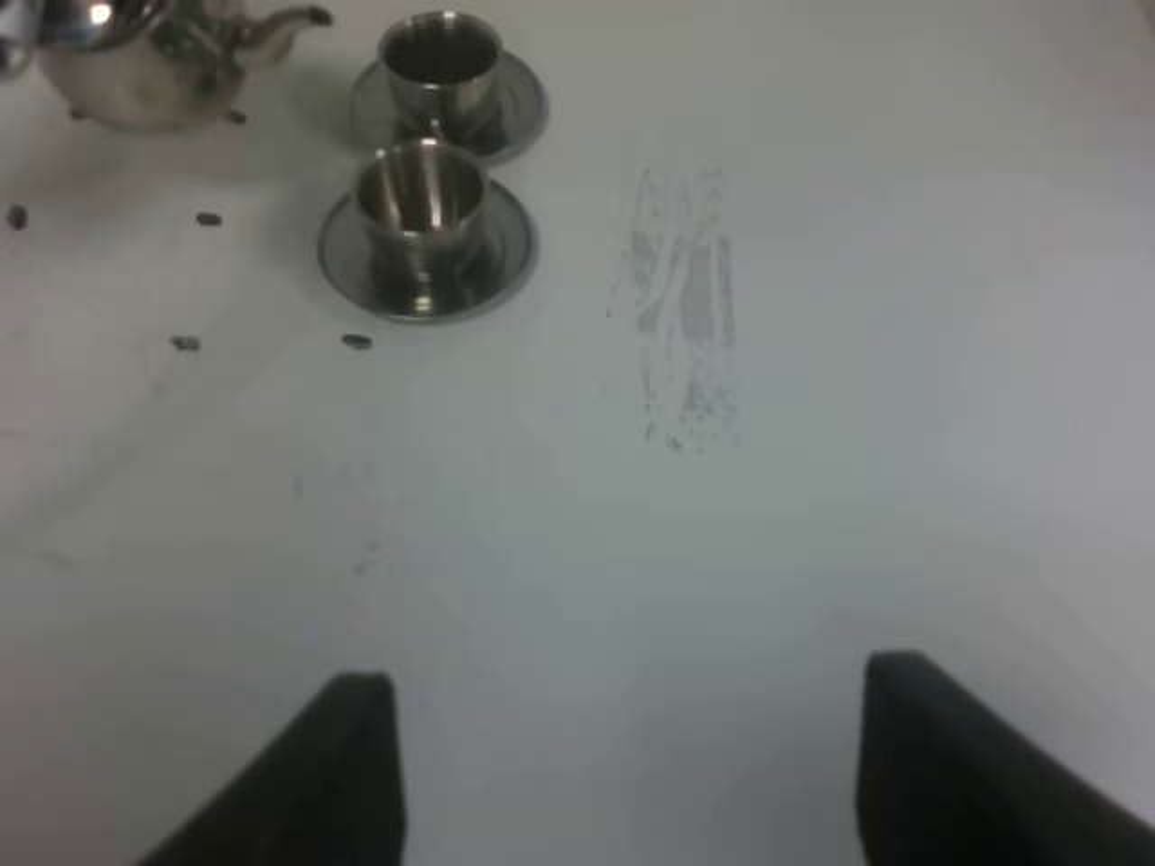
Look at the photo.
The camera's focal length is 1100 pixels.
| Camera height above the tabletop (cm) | 35.5 |
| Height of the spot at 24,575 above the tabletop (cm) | 0.0 |
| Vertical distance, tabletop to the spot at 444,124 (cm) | 2.0 |
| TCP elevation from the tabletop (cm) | 24.1 |
